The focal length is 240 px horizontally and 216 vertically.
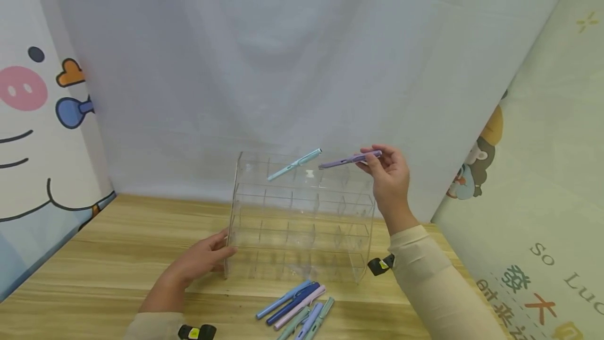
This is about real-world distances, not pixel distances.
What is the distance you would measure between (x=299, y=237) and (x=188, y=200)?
0.34m

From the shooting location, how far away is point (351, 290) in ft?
1.79

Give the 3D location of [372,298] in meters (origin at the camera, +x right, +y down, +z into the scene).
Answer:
(0.148, 0.313, 0.535)

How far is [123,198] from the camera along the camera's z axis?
2.294 feet

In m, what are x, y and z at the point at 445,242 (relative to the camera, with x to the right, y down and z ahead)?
(0.407, 0.231, 0.703)

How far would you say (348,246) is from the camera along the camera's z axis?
656 mm

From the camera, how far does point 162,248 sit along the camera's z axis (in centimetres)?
59.2

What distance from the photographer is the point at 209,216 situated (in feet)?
2.25

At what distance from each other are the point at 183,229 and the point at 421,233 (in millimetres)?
576

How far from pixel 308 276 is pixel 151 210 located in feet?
1.59

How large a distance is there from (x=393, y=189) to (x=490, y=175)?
0.43 m

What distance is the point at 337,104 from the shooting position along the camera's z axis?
2.089 ft

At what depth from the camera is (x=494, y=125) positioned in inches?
24.94

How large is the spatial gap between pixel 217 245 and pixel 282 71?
46.3cm

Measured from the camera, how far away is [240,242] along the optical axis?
62.8 cm

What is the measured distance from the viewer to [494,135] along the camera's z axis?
25.11 inches

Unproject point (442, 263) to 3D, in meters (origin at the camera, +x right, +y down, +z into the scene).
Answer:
(0.204, 0.153, 0.361)

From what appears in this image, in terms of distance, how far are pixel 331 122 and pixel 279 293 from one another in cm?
46.9
